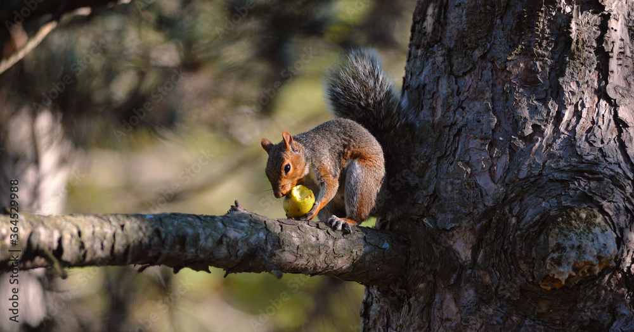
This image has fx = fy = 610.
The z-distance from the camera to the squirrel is 104 centimetres.
